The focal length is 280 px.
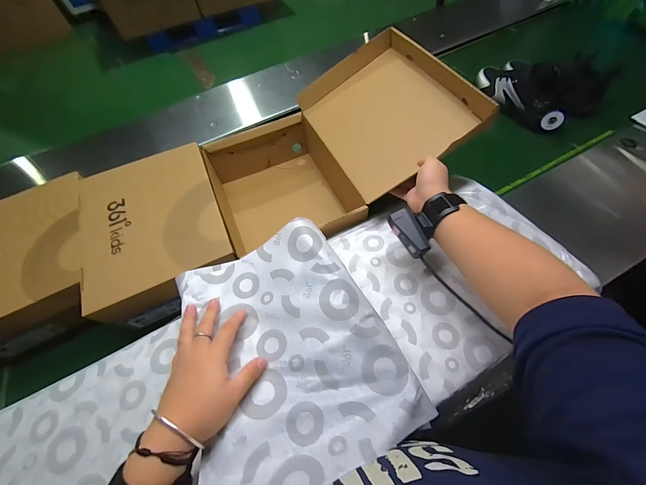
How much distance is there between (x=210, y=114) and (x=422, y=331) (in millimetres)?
782

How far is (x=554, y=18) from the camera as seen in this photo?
91.2 cm

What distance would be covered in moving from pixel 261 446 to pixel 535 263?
12.72 inches

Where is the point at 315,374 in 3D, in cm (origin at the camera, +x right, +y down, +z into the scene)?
(-0.8, 14.0, 29.3)

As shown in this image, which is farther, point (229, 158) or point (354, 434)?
point (229, 158)

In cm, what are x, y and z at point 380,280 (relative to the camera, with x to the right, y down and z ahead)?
(8.9, 5.9, 43.2)

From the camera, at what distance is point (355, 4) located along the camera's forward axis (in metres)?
1.673

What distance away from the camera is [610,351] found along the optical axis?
200 millimetres

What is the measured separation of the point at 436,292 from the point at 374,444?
9.34 inches

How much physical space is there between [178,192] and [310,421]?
0.459 metres

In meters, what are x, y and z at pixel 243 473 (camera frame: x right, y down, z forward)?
(-0.070, 0.203, 0.243)

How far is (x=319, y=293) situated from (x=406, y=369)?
12.3 centimetres

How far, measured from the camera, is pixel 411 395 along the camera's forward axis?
0.273m

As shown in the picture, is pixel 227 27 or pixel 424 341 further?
pixel 227 27

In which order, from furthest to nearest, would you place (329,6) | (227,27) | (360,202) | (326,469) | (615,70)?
(227,27) → (329,6) → (615,70) → (360,202) → (326,469)

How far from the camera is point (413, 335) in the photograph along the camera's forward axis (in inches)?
15.26

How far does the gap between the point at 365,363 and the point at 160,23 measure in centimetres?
236.9

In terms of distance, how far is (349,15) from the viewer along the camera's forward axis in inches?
67.54

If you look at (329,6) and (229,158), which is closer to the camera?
(229,158)

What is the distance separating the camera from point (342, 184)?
557mm

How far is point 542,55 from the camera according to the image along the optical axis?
3.235 feet

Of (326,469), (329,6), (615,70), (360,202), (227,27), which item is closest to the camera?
(326,469)

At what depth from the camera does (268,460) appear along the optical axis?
0.816 feet
